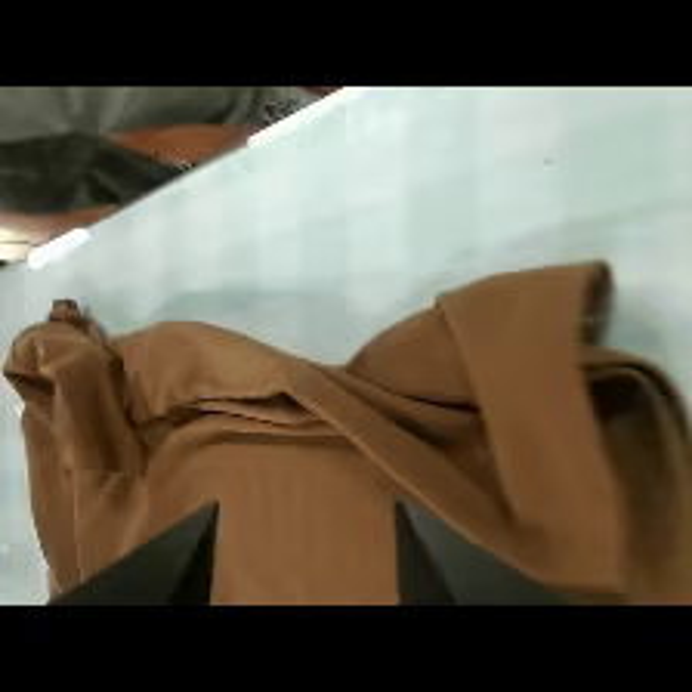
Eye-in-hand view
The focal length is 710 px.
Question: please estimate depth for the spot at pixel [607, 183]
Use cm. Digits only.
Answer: 26.4

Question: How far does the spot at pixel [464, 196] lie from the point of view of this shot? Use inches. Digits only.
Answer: 12.3

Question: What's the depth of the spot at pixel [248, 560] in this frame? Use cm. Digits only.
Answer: 39.1

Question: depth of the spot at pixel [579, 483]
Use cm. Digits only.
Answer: 25.3

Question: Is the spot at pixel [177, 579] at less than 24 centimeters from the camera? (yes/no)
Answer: yes

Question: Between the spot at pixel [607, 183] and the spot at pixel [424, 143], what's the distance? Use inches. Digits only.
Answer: 3.7

